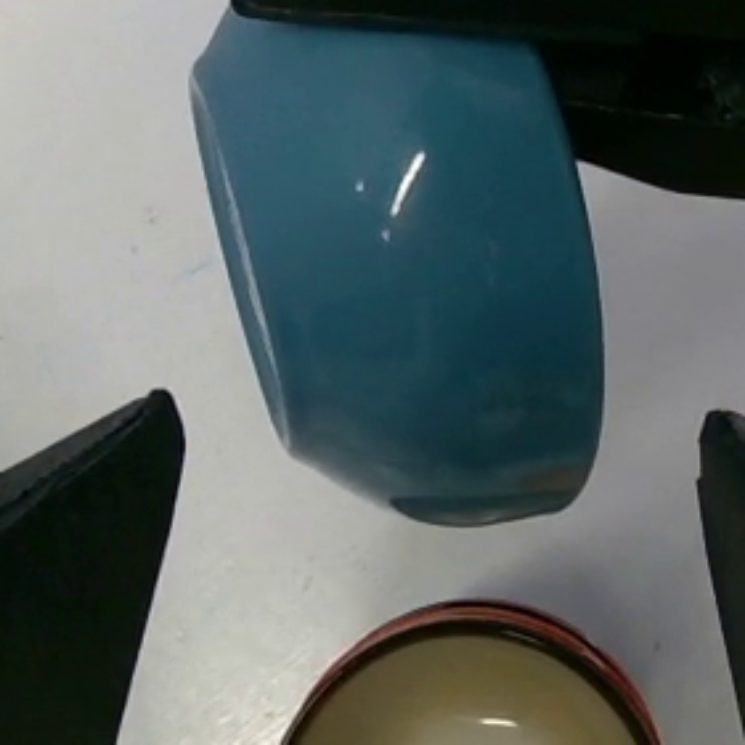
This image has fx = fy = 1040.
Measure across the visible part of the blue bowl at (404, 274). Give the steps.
Actual size ≈ 8.0 cm
Opposite edges: (362, 30), (462, 527)
Size in pixels = √((462 - 362)² + (527 - 30)²) = 507 px
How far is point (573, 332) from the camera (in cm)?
15.0
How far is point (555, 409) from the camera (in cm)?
15.4
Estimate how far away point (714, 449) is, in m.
0.14
